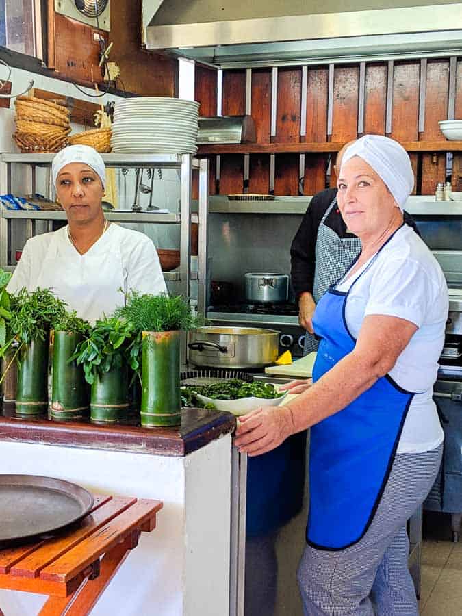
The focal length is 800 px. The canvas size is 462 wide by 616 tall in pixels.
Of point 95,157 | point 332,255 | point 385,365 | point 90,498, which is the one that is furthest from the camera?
point 332,255

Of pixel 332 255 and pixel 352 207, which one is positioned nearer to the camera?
pixel 352 207

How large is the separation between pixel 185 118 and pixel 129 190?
3.99 feet

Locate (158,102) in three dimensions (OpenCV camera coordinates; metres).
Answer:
(-0.36, -1.02, 3.98)

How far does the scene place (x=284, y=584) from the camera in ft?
8.34

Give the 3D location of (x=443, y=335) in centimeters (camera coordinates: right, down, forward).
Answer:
(57, 7, 216)

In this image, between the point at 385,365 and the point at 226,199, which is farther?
the point at 226,199

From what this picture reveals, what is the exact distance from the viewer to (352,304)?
212 centimetres

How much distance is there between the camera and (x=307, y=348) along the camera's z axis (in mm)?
4254

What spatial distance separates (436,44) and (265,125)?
128cm

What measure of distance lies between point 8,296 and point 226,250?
12.1ft

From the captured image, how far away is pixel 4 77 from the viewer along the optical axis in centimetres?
404

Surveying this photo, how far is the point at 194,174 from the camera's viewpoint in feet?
18.3

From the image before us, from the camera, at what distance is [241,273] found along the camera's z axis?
18.0ft

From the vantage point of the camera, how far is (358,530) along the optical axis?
83.9 inches

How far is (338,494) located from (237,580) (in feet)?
1.20

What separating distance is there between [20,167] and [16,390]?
9.07ft

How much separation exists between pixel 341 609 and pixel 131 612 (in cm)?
66

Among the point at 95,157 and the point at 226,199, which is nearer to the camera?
the point at 95,157

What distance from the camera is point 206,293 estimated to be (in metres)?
4.40

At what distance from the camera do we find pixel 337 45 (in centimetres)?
460

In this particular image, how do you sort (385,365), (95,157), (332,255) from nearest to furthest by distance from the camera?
(385,365)
(95,157)
(332,255)

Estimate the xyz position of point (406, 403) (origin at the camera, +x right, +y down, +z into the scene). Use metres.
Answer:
(0.46, 0.25, 2.11)
